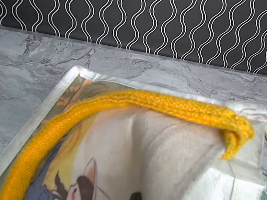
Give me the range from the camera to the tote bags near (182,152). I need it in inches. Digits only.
3.6
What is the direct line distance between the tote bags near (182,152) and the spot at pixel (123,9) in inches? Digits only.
19.4
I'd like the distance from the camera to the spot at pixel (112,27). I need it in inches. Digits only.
21.8
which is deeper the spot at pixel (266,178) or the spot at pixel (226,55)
spot at pixel (226,55)
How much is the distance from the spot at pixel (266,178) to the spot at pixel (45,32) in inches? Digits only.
23.1
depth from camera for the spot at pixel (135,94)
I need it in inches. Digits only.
4.7
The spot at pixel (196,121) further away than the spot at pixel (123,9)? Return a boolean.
False
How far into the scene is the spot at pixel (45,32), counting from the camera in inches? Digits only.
22.5
